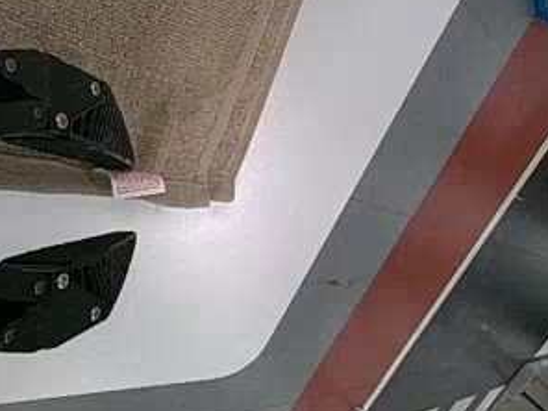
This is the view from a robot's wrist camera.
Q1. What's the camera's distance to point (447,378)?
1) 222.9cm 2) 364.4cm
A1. 2

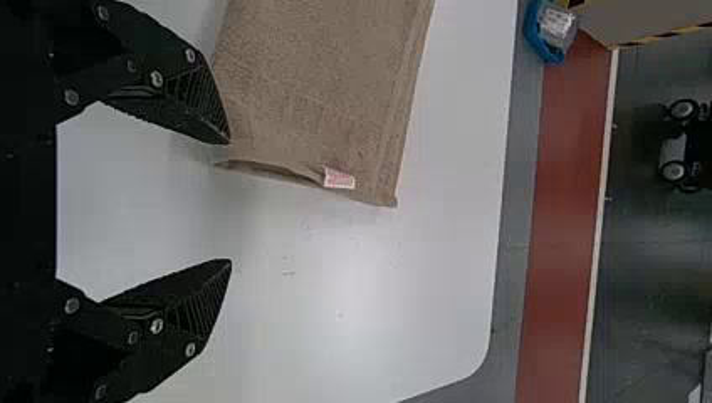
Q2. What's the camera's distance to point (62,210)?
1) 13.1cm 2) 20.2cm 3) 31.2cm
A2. 2

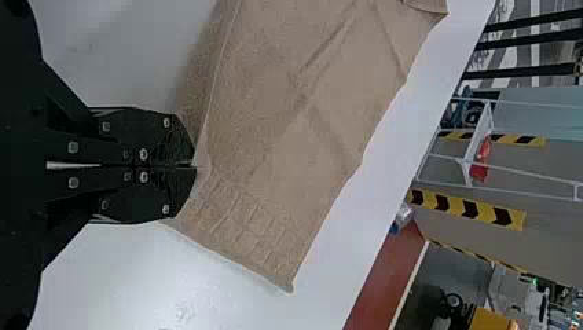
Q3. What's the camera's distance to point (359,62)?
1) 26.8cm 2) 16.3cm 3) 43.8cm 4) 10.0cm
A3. 3

